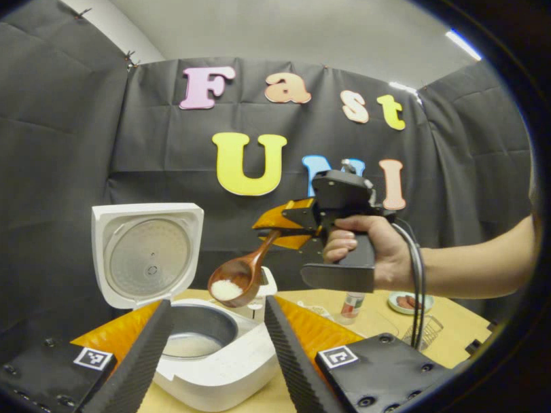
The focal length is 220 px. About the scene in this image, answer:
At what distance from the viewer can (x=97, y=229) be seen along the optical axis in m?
0.260

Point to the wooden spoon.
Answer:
[242,276]

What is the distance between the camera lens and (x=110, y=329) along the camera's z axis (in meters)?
0.073

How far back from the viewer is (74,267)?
0.539 m

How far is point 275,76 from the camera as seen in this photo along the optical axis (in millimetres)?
1016

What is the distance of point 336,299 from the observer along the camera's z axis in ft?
2.640

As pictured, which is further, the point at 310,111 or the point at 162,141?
the point at 310,111

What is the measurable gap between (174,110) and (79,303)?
44.50 inches

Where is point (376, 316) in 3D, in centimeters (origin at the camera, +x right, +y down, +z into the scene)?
(40.4, 43.9, 64.0)

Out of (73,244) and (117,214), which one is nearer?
(117,214)

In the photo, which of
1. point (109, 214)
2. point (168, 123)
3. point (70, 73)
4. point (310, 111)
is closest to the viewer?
point (109, 214)

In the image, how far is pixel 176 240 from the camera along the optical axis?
0.433m

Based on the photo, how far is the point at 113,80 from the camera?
699 millimetres

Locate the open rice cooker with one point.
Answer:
[215, 360]

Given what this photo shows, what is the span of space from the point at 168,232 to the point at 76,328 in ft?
2.510

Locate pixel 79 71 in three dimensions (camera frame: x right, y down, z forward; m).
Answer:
(-0.774, -0.702, 0.456)

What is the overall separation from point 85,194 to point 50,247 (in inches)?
12.07

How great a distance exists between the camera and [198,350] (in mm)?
390

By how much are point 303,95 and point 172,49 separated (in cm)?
223.4
